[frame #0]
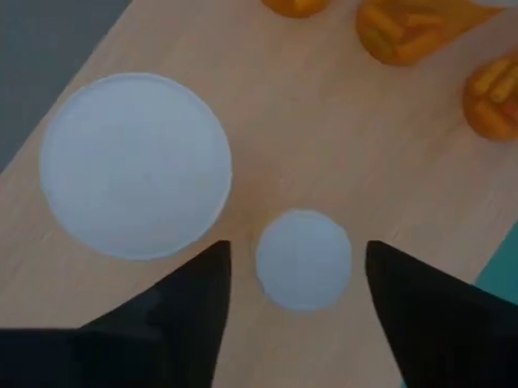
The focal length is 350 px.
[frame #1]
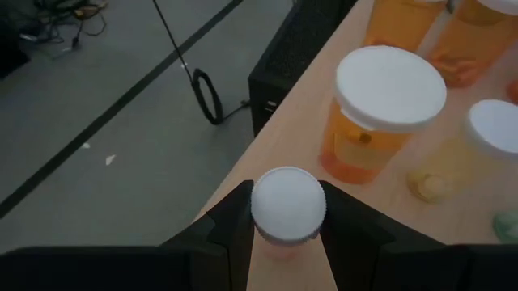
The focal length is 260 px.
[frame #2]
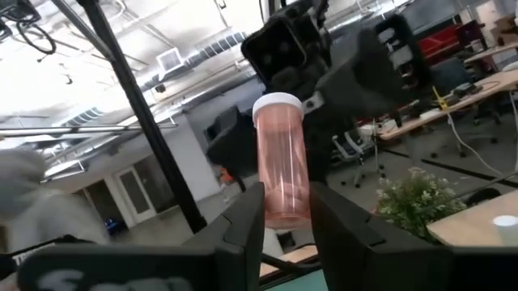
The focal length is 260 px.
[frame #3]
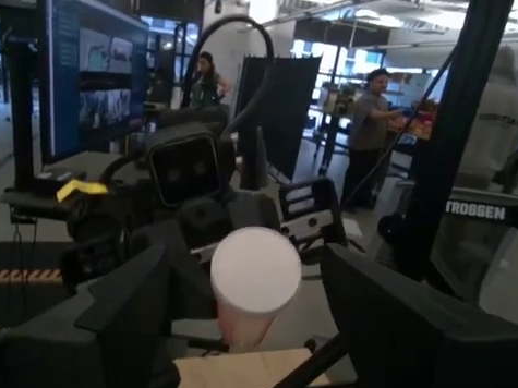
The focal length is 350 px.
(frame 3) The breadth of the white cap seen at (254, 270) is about 0.9 in.
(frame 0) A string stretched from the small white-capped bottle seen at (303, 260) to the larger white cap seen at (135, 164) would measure 1.8 in.
